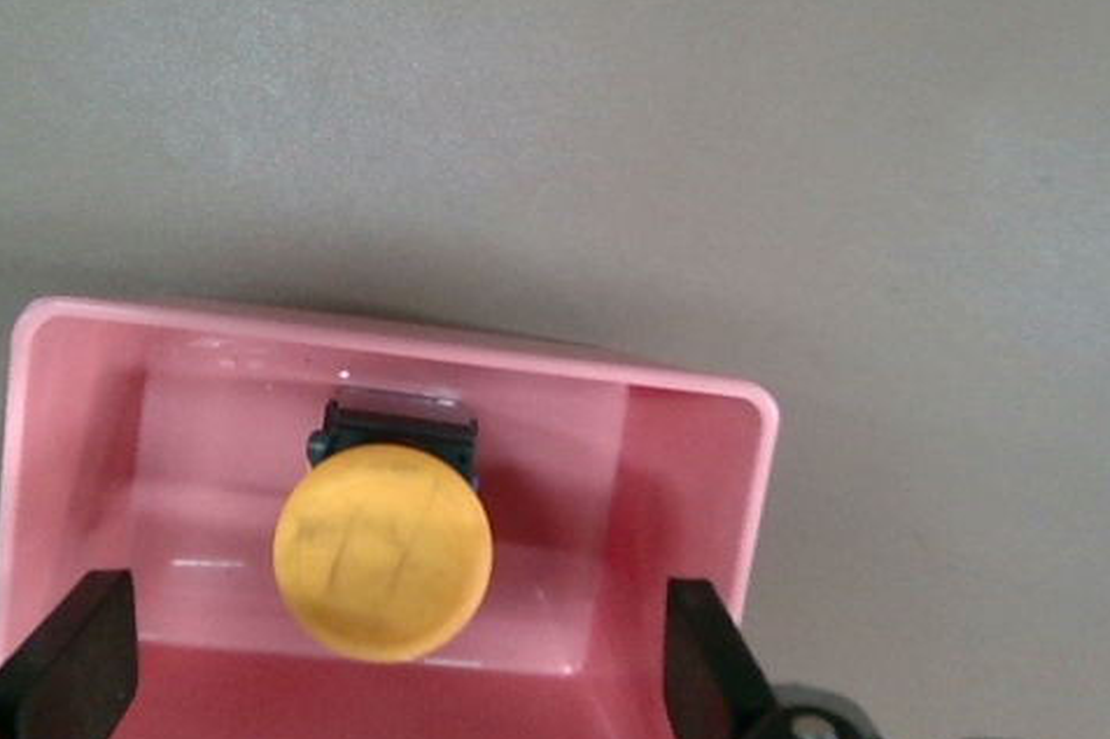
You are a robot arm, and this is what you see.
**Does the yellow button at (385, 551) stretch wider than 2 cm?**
yes

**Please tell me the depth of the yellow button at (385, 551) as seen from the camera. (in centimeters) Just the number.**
16

